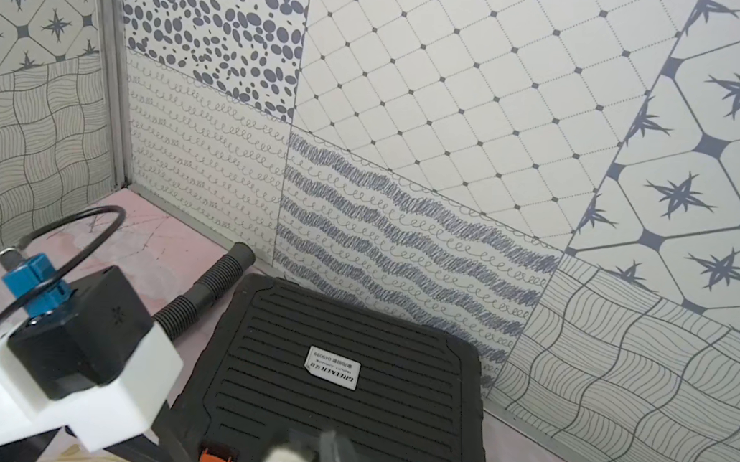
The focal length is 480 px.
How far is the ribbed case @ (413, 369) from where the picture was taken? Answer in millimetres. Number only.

676

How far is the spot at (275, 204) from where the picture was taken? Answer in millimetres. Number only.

819

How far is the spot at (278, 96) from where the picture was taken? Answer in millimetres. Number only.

722

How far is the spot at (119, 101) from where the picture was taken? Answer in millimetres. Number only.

875

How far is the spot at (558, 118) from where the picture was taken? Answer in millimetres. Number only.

567

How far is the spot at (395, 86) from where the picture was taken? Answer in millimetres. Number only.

633

